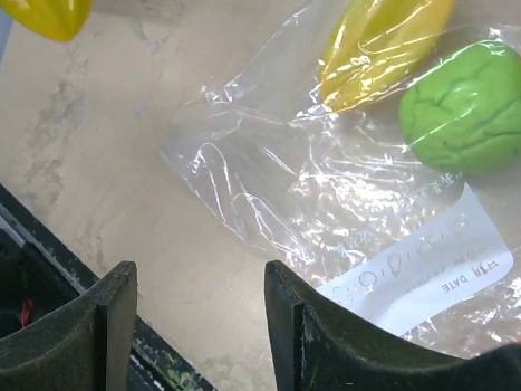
Q: I'm trying to figure out which is closer to the gripper's fingertips, the yellow toy at pixel [386, 32] or the green toy at pixel [474, 105]. Which is it?
A: the green toy
Q: Would the fingertips undershoot the level of the white label were the gripper moved 2 centimeters forward along its axis?
A: yes
Q: On which side of the white label does the gripper appear in the picture, right or left?
A: left
